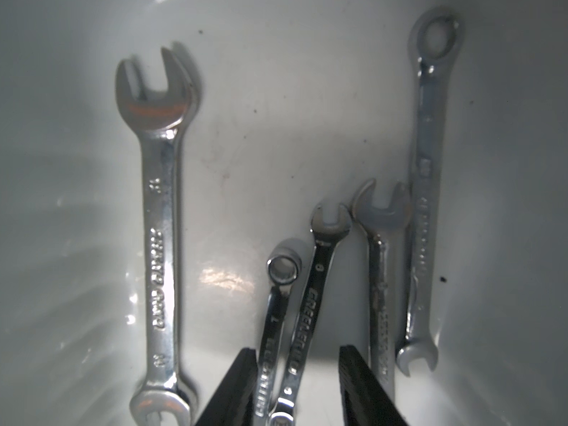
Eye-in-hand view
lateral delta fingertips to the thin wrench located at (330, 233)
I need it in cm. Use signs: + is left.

-1.4

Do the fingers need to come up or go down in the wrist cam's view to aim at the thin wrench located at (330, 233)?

up

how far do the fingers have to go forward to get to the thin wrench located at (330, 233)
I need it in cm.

1.6

